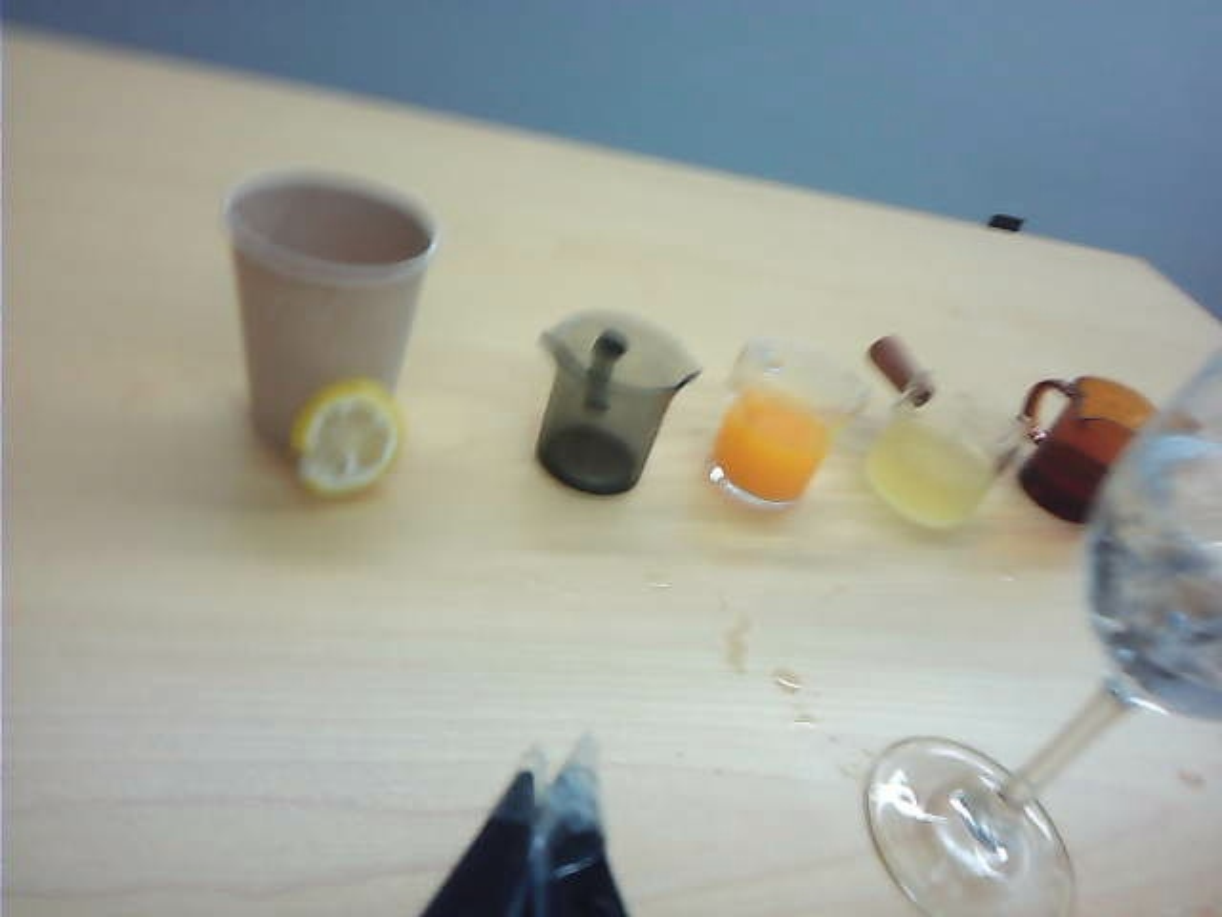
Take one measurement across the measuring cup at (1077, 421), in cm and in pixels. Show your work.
Actual size ≈ 7.6 cm
Edges: (1031, 496), (1105, 378)
Size in pixels = √((1105 − 1031)² + (496 − 378)²) = 139 px
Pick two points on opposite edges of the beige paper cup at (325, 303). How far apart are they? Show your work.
Actual size ≈ 6.2 cm
Edges: (242, 315), (419, 290)
Size in pixels = √((419 − 242)² + (315 − 290)²) = 179 px
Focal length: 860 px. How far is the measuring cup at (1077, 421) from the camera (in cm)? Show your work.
Distance from the camera = focal length × actual size / size in pixels = 860 × 7.6 / 139 = 47.0 cm
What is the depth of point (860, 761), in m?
0.307
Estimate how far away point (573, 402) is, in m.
0.350
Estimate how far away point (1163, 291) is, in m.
0.838
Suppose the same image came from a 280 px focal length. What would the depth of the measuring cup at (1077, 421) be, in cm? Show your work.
Distance from the camera = focal length × actual size / size in pixels = 280 × 7.6 / 139 = 15.3 cm
